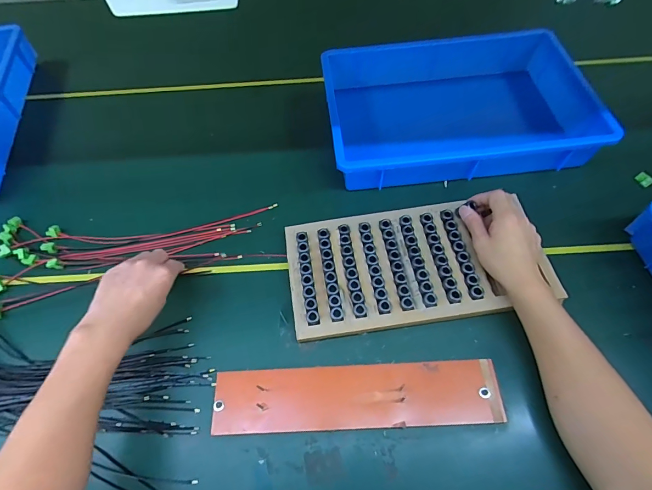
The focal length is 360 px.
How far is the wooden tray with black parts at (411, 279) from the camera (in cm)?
50.3
